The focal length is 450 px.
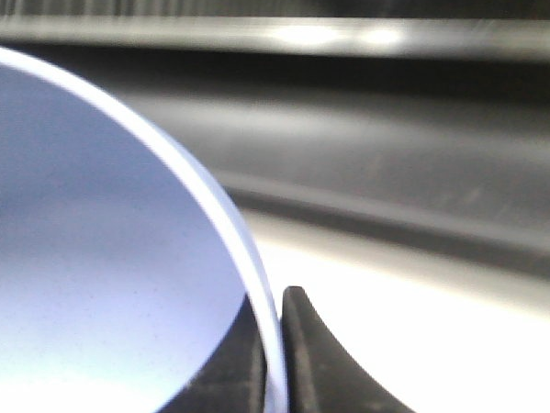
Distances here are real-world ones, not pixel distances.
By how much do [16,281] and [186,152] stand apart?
8.5 cm

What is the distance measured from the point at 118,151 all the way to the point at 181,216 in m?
0.025

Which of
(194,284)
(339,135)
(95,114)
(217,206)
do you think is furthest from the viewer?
(339,135)

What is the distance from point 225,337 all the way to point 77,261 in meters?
0.079

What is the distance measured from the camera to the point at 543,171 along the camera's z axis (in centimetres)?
26.4

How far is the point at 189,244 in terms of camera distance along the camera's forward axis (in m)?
0.136

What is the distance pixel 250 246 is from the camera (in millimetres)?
101

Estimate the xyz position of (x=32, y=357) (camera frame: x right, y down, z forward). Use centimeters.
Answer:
(-7.9, 4.9, 14.8)

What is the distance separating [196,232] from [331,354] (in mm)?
64

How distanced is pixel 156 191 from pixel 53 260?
1.80 inches

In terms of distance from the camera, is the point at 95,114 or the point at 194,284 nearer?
the point at 95,114

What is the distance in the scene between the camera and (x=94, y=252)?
145mm

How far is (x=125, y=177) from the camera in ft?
0.431

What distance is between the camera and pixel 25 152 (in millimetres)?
129

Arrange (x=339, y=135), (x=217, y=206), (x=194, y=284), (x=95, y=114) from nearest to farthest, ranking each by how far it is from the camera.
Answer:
(x=217, y=206), (x=95, y=114), (x=194, y=284), (x=339, y=135)

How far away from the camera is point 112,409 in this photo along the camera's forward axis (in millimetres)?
147

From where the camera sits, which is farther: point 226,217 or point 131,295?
point 131,295

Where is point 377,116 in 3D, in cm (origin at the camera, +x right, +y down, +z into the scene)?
(7.0, -6.1, 30.3)

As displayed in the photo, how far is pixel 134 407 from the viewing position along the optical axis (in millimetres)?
146

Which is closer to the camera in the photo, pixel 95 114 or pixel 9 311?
pixel 95 114

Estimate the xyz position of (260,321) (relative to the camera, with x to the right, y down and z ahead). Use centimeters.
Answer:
(-0.3, 2.4, 9.3)

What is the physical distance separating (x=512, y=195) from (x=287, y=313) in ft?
0.726

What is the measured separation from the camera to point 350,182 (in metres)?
0.305
